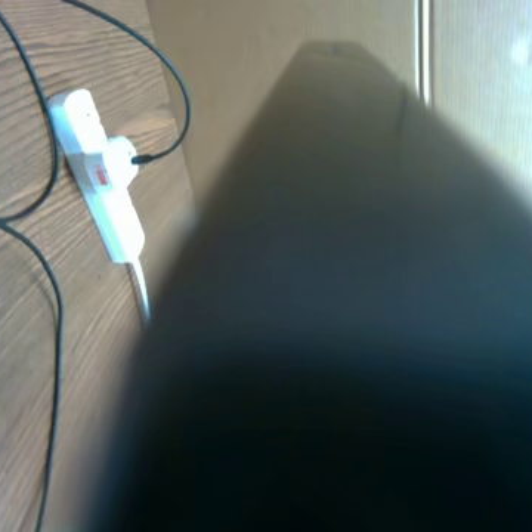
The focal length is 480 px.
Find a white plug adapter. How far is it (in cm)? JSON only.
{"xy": [101, 155], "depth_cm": 50.7}
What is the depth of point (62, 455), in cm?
47.3
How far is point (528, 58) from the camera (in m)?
0.767
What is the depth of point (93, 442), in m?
0.529
